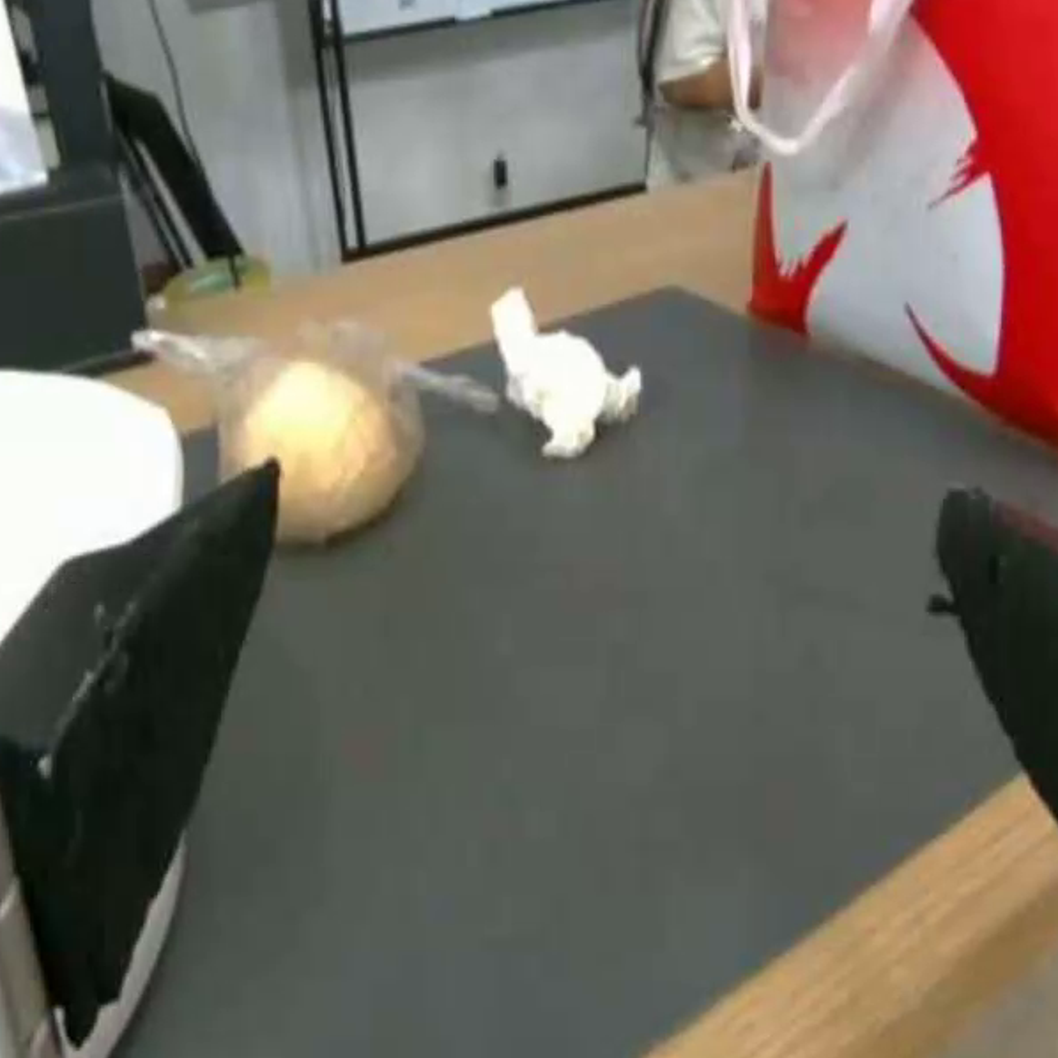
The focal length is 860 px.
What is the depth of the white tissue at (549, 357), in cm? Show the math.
True span ≈ 8.2 cm
Edge pixels: (503, 295), (599, 424)
Span in pixels = √((599 - 503)² + (424 - 295)²) = 161 px
Distance from the camera = focal length · true span / span in pixels = 860 · 8.2 / 161 = 43.8 cm
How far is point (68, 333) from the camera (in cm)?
57.9
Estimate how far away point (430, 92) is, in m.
3.274
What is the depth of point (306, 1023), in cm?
21.5
